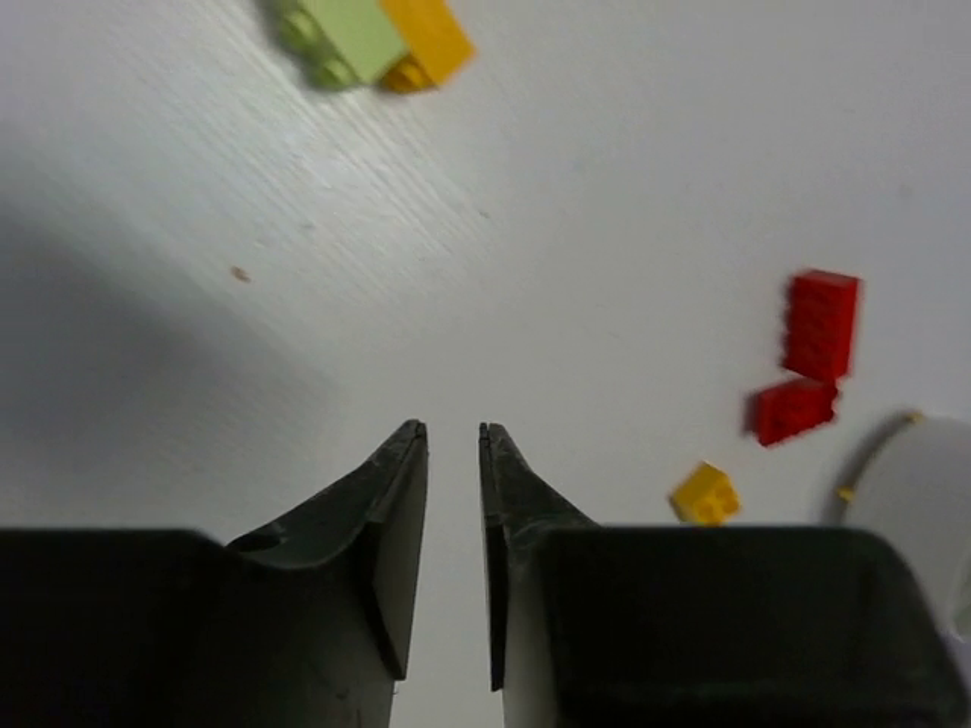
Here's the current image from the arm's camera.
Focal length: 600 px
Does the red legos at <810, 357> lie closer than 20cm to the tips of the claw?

no

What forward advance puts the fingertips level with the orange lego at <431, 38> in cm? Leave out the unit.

12.3

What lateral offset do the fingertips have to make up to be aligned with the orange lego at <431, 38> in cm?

left: 0.9

